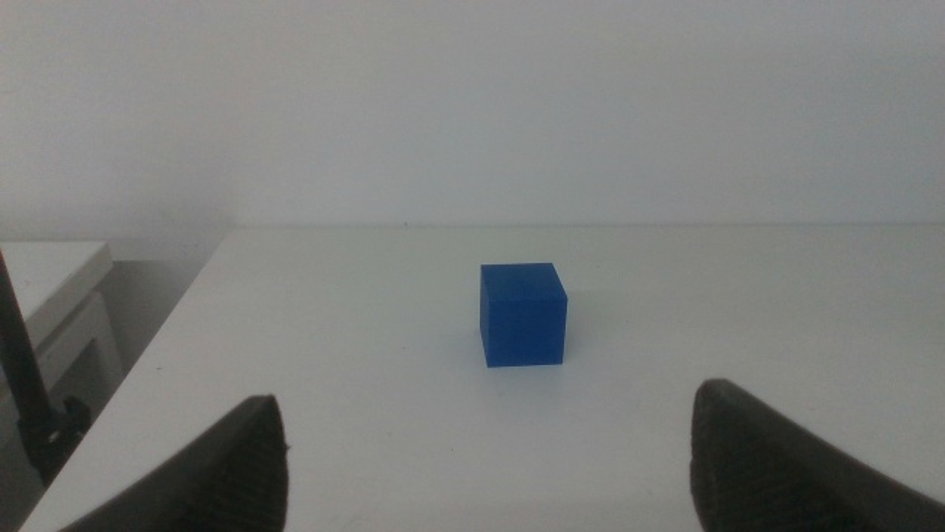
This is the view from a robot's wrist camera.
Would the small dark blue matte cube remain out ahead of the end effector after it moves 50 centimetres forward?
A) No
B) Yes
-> A) No
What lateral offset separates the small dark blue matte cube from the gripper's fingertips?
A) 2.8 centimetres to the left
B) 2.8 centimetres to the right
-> B) 2.8 centimetres to the right
